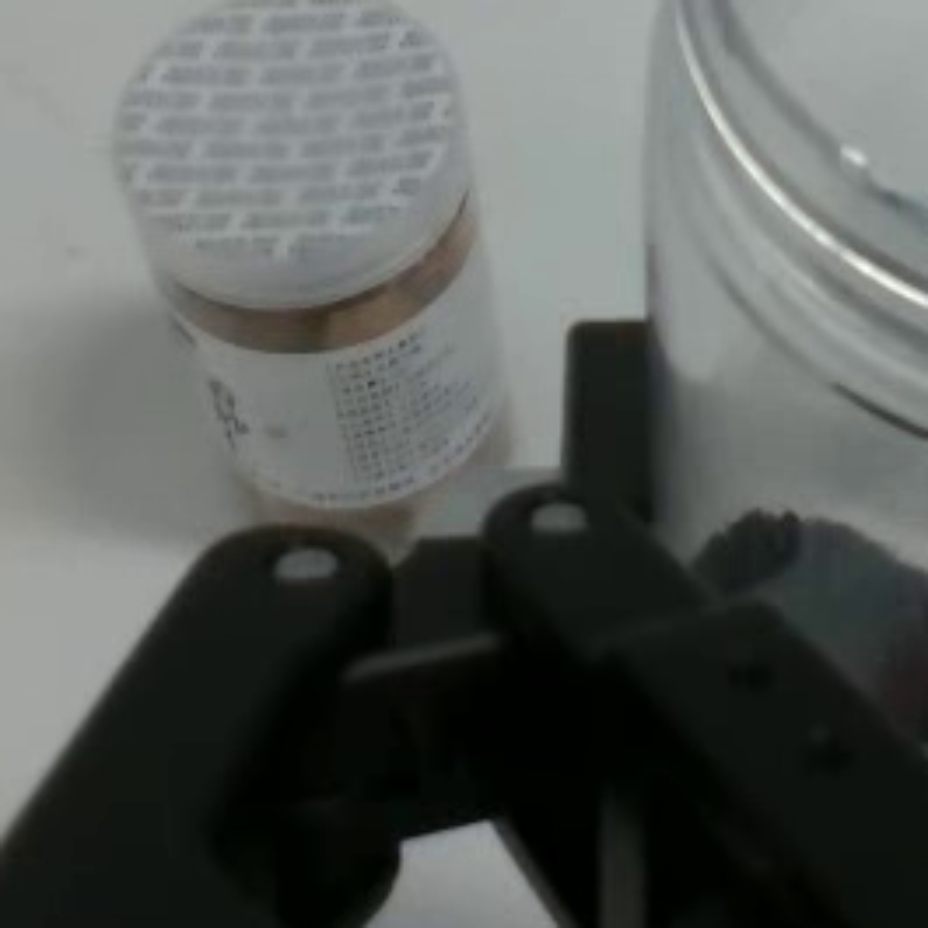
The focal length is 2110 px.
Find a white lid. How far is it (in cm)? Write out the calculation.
Pixel: (292, 148)
Edge pixels: (121, 174), (460, 122)
Size in pixels = sqrt((460 - 121)^2 + (174 - 122)^2) = 343 px
Actual size: about 6.1 cm
Depth = focal length * actual size / size in pixels = 2110 * 6.1 / 343 = 37.5 cm
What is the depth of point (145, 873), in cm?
10.6
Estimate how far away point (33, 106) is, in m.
0.540
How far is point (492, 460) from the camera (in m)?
0.457
